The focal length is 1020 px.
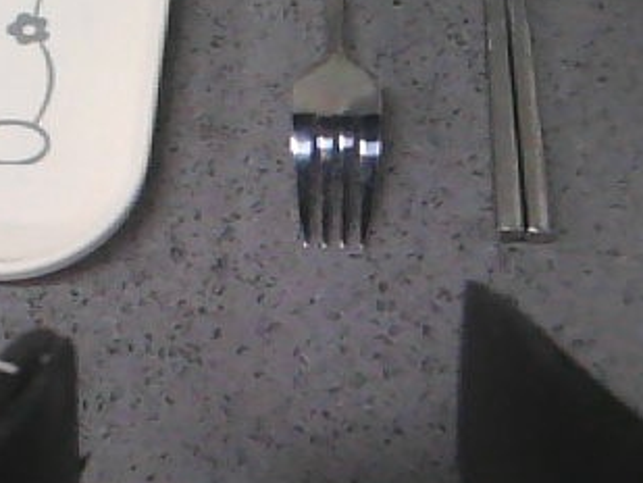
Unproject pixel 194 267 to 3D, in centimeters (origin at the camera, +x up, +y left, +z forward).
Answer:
(-0.7, 3.2, 26.1)

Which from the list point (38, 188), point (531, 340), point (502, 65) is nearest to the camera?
point (531, 340)

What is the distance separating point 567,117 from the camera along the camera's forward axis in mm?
284

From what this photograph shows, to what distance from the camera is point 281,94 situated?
283 mm

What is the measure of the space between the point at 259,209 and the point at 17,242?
0.204ft

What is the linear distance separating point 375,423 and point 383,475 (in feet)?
0.038

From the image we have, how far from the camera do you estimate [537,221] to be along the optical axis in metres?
0.266

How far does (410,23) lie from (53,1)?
0.344 ft

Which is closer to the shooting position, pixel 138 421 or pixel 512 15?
pixel 138 421

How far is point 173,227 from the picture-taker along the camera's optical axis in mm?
265

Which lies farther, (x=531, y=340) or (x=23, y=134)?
(x=23, y=134)

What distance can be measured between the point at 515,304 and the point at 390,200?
0.133 ft

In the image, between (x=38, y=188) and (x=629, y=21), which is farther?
(x=629, y=21)

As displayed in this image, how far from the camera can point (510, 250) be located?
26.8 centimetres

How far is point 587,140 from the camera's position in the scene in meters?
0.282

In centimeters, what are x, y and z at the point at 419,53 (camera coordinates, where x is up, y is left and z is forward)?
(5.4, -2.8, 29.1)

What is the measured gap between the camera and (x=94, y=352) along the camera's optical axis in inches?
9.86

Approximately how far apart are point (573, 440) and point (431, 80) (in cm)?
20.7

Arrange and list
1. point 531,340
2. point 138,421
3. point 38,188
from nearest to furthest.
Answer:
1. point 531,340
2. point 138,421
3. point 38,188

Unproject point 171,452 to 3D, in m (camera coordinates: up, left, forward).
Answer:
(-0.048, 0.035, 0.242)

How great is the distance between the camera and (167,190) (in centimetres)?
26.9

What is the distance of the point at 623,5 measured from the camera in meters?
0.301

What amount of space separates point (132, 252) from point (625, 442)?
0.188 m
